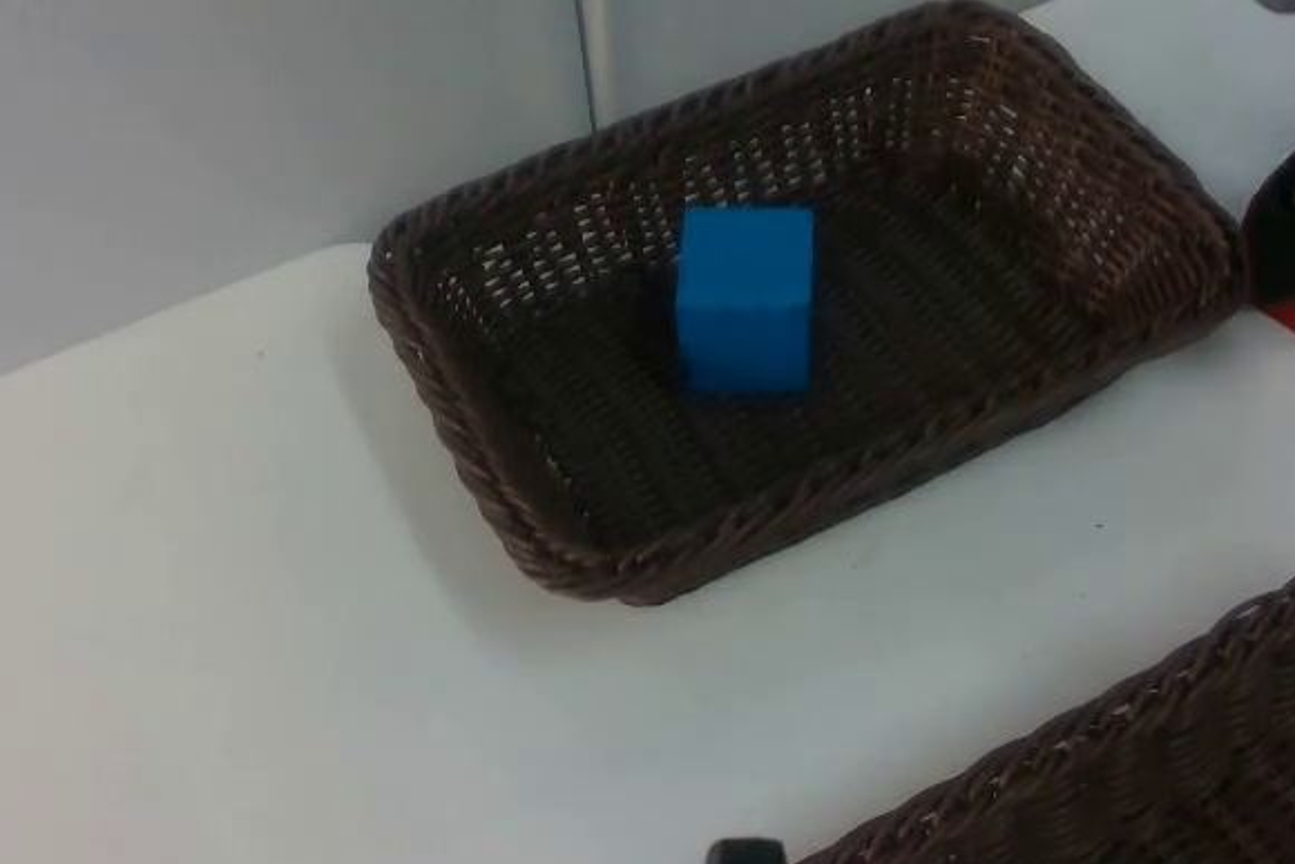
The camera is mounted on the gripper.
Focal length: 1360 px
What is the distance between the camera and the blue cube?

50 centimeters.

Is the blue cube small enough across to fit a 3 centimeters opening?

No.

Give the true size of the blue cube along its longest axis.

7 centimeters.

